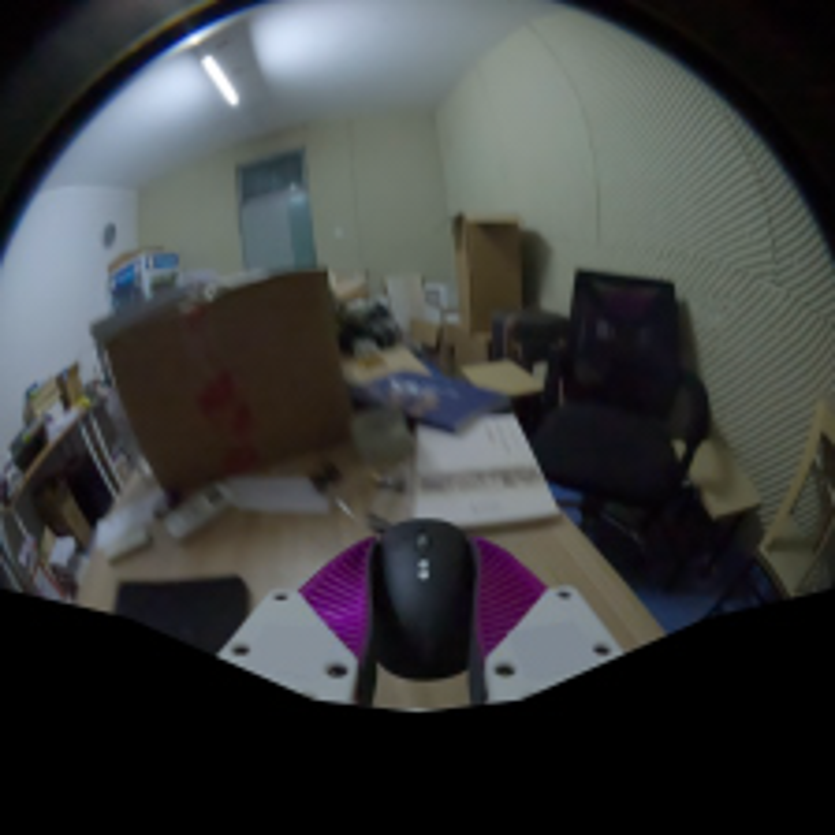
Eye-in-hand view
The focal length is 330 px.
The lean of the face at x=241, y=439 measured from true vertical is 1°.
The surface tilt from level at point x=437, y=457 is 1°.
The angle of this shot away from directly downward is 62°.
